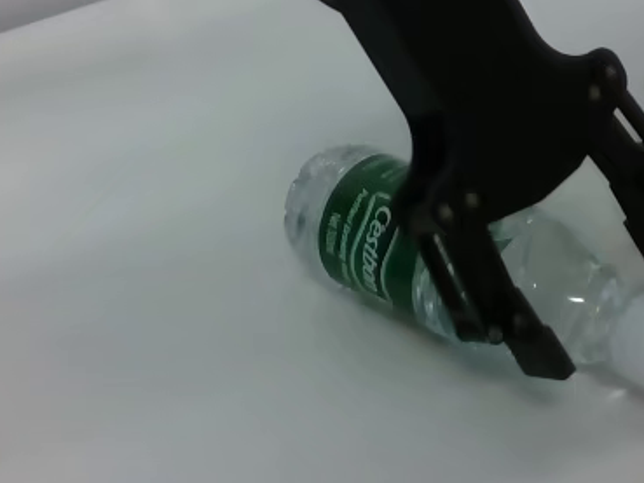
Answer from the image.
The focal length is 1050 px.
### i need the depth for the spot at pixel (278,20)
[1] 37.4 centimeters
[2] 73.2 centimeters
[2] 73.2 centimeters

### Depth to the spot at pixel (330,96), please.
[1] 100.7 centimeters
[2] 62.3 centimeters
[2] 62.3 centimeters

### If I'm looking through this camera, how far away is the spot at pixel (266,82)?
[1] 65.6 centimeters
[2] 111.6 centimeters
[1] 65.6 centimeters

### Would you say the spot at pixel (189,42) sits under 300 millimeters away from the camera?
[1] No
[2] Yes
[1] No

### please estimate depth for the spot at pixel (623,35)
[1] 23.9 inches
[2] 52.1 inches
[1] 23.9 inches

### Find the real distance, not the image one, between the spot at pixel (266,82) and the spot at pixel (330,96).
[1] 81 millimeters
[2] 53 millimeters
[2] 53 millimeters

